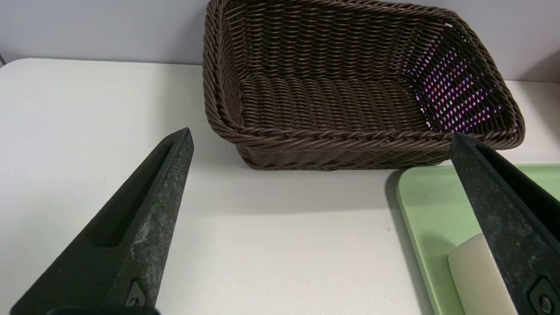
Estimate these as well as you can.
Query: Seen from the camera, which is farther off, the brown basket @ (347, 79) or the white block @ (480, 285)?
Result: the brown basket
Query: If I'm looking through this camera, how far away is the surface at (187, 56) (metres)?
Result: about 0.43 m
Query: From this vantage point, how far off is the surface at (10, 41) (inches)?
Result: about 15 in
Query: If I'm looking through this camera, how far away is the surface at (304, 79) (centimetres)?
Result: about 44 cm
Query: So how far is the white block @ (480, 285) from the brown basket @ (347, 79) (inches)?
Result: about 11 in
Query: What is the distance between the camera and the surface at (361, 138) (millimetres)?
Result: about 280 mm
